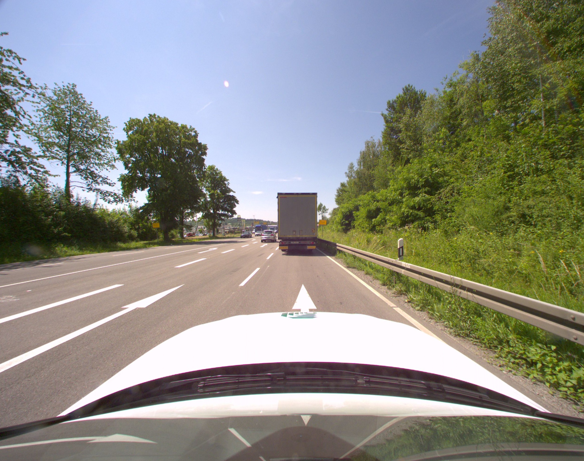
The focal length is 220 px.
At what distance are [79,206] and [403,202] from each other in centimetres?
3033

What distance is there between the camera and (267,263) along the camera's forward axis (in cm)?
1037

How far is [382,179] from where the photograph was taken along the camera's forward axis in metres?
22.0

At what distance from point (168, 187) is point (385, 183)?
27.0 m

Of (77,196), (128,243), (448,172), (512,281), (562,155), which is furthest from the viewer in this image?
(128,243)

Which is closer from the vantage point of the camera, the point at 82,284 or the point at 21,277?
the point at 82,284

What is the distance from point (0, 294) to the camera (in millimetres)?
5507

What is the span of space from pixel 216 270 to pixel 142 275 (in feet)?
8.10

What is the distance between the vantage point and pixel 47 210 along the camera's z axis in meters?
19.6

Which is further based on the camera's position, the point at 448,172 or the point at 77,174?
the point at 77,174

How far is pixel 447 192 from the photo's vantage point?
1249 cm

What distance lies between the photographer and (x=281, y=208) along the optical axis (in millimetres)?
13933

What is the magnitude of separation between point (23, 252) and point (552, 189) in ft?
95.8

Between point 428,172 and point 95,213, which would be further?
point 95,213

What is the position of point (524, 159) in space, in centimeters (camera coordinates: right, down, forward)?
(910, -276, 870)

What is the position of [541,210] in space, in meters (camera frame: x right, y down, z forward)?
(7.51, -0.57, 6.68)

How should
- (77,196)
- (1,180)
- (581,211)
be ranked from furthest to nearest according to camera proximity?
(77,196), (1,180), (581,211)

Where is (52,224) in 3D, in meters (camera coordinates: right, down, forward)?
(-21.20, -0.37, 19.01)

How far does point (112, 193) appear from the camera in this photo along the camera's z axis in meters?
25.1

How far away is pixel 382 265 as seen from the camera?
6718mm

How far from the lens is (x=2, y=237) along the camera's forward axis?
1517 cm

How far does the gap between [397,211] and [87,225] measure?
29.1m

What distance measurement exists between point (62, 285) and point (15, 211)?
18082mm
